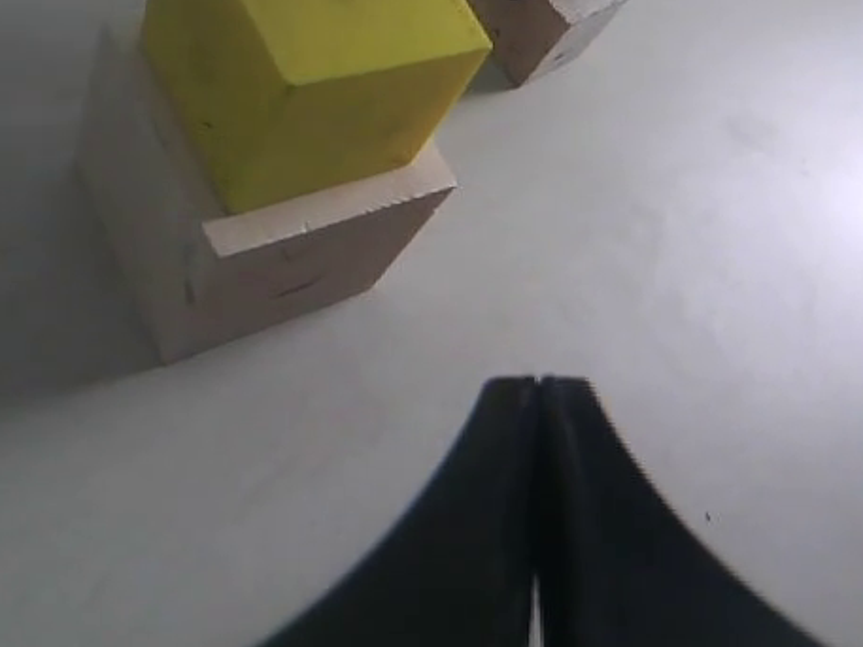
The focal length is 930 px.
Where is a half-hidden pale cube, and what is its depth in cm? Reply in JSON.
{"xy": [214, 278], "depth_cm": 25.0}
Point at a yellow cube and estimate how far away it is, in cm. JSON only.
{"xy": [310, 34], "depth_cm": 21.2}
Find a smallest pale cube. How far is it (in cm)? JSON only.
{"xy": [537, 33], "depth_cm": 41.8}
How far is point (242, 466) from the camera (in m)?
0.29
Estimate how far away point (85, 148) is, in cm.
30.0
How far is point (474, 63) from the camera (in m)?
0.24
